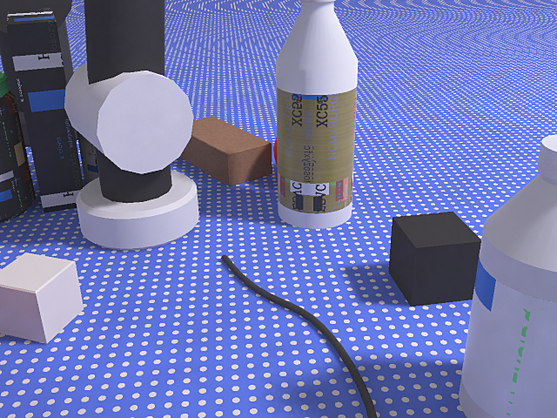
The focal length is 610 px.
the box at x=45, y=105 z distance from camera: 53.6 centimetres.
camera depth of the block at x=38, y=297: 38.4 centimetres.
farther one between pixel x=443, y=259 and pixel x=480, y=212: Pixel x=480, y=212.
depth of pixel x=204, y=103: 90.0 centimetres.
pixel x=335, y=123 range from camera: 50.0 centimetres.
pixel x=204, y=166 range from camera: 65.5 centimetres.
